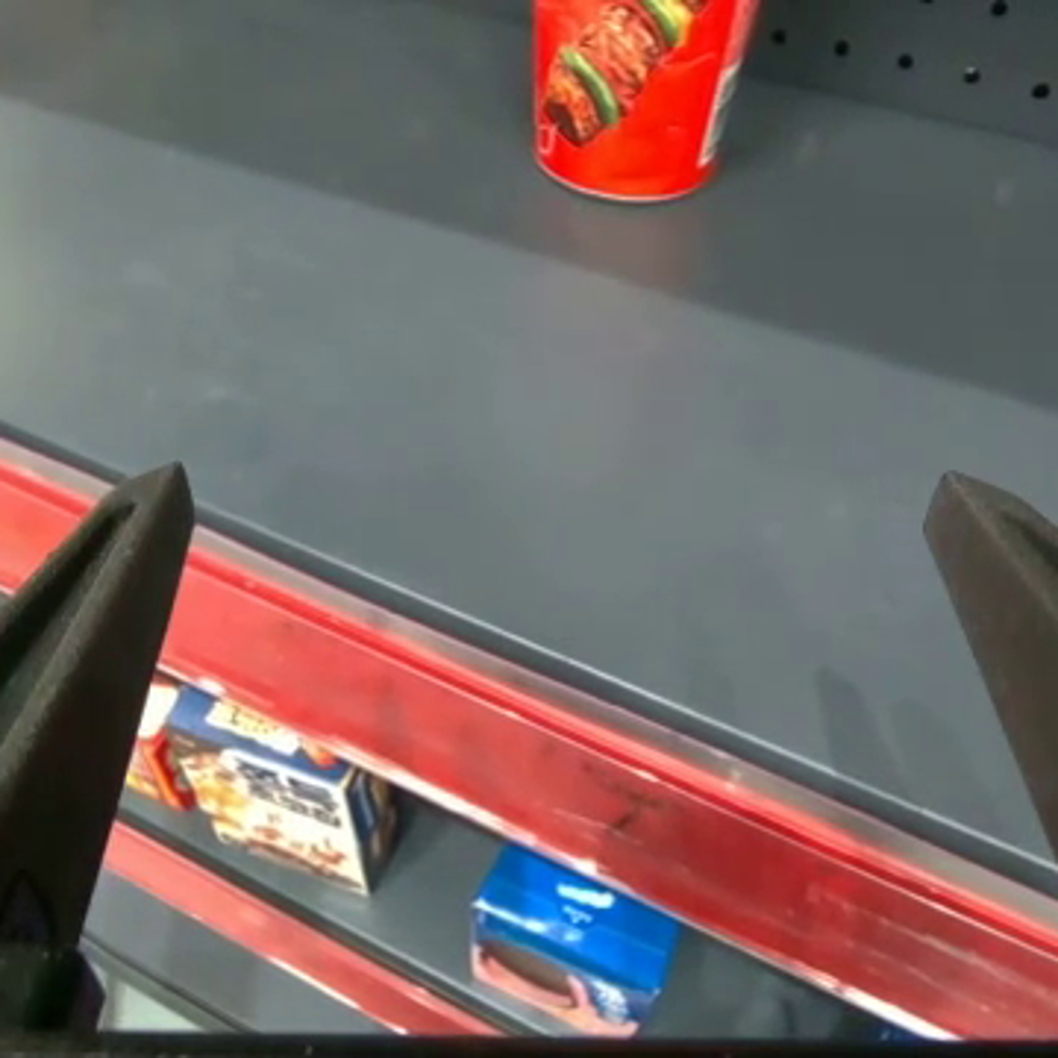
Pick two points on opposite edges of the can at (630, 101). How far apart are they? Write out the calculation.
Actual size ≈ 6.1 cm
Endpoints: (536, 101), (724, 101)
Apparent size = 724 - 536 = 188 px
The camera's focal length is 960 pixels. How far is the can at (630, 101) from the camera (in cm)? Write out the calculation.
Depth = focal length · actual size / apparent size = 960 · 6.1 / 188 = 31.1 cm
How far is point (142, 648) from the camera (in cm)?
10.5
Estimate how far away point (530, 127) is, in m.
0.349
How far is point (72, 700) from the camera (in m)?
0.086
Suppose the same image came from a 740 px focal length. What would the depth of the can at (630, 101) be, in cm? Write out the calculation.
Depth = focal length · actual size / apparent size = 740 · 6.1 / 188 = 24.0 cm
